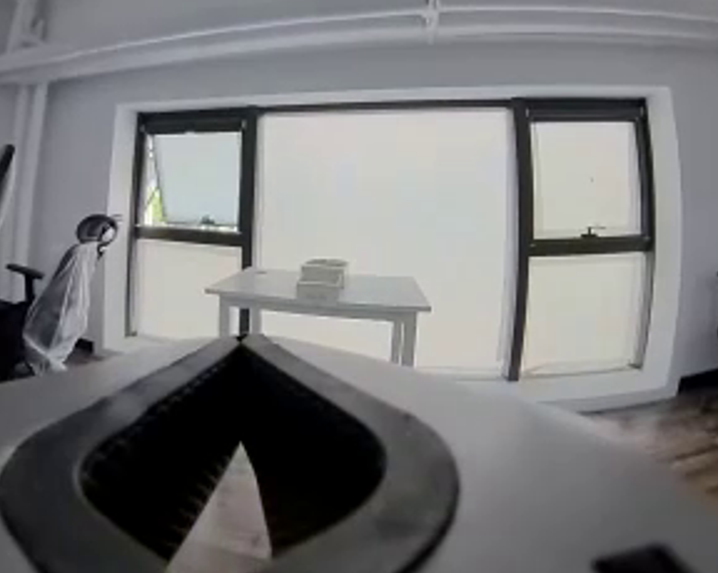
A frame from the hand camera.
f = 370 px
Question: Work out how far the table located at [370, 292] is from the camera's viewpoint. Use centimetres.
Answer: roughly 169.7 centimetres

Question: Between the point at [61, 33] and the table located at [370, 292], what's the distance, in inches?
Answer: roughly 107.4 inches

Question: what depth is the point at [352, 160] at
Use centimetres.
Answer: roughly 228.2 centimetres

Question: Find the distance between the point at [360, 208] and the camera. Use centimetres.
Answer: roughly 233.9 centimetres

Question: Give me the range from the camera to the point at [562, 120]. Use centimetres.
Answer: roughly 214.9 centimetres

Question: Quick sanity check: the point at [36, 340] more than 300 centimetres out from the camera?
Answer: nope

